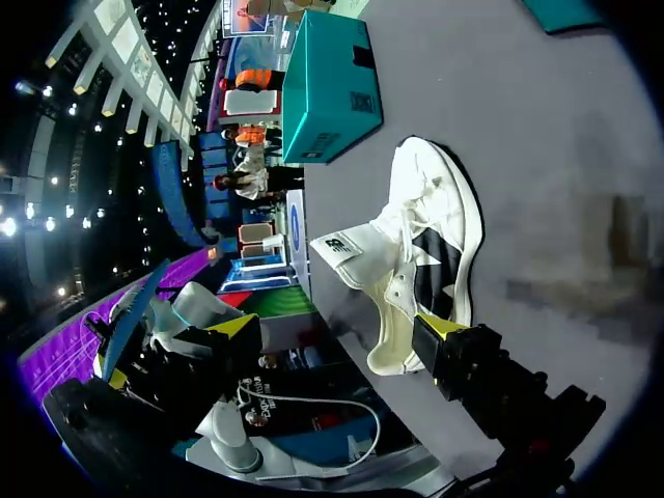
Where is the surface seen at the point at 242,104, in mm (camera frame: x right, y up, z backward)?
(-3149, 4471, -5862)

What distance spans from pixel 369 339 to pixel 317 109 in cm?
50.6

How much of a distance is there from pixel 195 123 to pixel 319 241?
27.223 ft

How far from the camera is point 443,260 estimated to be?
0.205m

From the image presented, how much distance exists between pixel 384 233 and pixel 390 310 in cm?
11.0

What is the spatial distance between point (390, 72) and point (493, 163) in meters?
0.259

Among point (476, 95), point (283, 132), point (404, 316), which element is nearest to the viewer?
point (476, 95)

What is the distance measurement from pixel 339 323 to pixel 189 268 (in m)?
7.238

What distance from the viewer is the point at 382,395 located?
1.458ft

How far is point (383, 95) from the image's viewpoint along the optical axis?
1.110 ft

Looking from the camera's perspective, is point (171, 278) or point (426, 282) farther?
point (171, 278)

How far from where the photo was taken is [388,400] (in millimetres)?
415

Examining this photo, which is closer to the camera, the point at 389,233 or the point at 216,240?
the point at 389,233

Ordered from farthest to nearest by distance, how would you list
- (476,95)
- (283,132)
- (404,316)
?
(283,132) > (404,316) > (476,95)

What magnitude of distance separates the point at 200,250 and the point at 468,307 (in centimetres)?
751.7

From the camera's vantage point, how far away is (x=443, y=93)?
0.214 metres

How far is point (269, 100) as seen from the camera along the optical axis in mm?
6105

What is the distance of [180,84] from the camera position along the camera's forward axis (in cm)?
459.1

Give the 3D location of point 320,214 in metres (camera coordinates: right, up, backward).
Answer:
(-0.062, 0.090, -0.809)

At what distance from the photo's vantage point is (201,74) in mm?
5209

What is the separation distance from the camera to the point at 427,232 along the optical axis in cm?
21.1

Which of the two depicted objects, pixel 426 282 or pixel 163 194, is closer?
pixel 426 282

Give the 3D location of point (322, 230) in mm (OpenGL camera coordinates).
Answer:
(-54, 28, -807)
